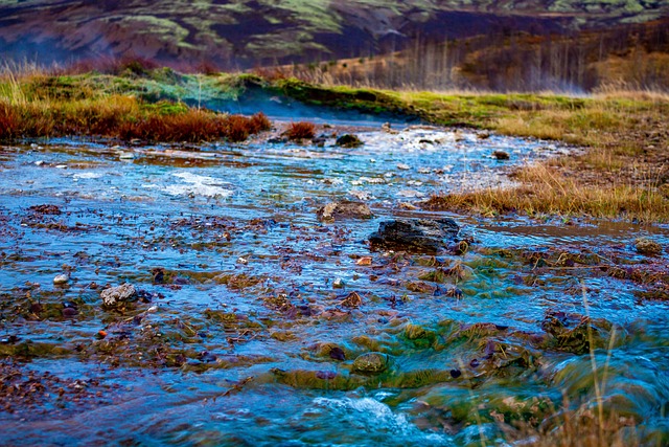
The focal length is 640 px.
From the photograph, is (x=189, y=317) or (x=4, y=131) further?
(x=4, y=131)

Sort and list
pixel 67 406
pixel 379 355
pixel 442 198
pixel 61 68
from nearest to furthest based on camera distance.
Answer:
1. pixel 67 406
2. pixel 379 355
3. pixel 442 198
4. pixel 61 68

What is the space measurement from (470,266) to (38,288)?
2974mm

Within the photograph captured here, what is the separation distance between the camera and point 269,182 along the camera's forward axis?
855 cm

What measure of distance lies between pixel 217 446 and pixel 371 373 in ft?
3.20

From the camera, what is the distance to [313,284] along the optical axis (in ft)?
14.3

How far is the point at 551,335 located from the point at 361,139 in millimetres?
11932

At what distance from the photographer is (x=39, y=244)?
16.1ft

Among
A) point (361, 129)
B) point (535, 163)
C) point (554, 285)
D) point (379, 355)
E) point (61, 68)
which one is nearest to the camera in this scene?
point (379, 355)

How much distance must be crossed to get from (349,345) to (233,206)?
3.70 meters

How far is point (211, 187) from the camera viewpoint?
25.8ft

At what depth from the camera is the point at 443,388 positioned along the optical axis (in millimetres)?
3055

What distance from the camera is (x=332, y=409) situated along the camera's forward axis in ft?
9.21

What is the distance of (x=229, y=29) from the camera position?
3056 inches

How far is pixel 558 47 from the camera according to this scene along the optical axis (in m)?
57.3

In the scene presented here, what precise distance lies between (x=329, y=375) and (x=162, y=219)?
3371mm

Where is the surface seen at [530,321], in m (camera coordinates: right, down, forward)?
(1.17, 0.59, 3.81)

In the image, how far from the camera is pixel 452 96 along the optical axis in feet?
90.4

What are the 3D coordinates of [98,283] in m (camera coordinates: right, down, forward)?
(-1.51, 0.38, 4.09)

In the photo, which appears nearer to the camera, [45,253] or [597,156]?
[45,253]

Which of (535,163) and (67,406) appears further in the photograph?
(535,163)

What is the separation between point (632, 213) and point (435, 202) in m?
2.17

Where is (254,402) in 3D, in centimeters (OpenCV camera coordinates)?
(-36, 79, 284)
